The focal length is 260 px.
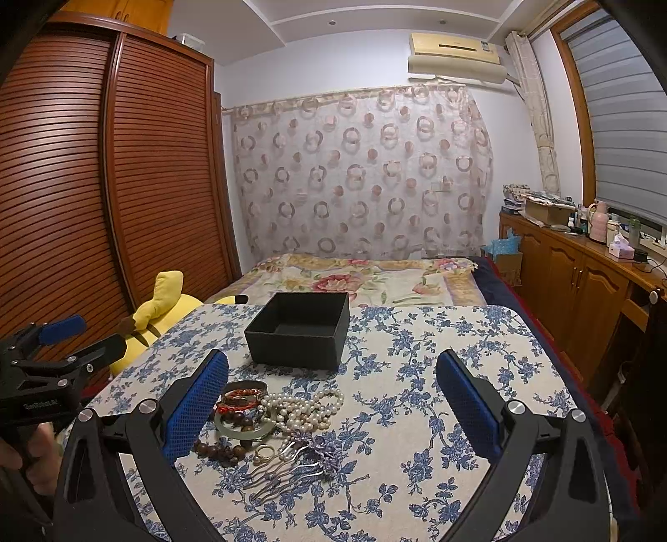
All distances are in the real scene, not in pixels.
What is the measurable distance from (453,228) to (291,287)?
1533mm

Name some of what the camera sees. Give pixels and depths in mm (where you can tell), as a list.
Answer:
- box [300,329]
- metal hair comb [292,467]: 199 mm
- ring [263,451]

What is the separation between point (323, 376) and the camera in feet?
1.062

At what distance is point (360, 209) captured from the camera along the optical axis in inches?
84.79

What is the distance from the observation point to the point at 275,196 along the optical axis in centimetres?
223.0

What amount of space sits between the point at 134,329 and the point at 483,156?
250.4 centimetres

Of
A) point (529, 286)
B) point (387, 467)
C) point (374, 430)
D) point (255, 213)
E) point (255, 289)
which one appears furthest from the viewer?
point (255, 213)

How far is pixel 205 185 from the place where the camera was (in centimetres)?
122.3

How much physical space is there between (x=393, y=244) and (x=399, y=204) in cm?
36.3

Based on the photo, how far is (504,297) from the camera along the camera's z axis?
3.215 ft

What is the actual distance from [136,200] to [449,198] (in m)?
2.167

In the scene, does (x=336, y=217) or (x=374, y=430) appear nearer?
(x=374, y=430)

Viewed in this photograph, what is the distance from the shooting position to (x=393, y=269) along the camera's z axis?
4.679 ft

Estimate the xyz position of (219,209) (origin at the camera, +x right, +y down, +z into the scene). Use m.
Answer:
(-0.658, -0.417, 1.362)

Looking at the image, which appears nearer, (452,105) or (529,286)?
(529,286)

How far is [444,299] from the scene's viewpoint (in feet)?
3.447

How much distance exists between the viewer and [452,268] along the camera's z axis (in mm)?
1335

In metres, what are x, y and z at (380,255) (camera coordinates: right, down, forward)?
(0.430, -0.232, 2.272)
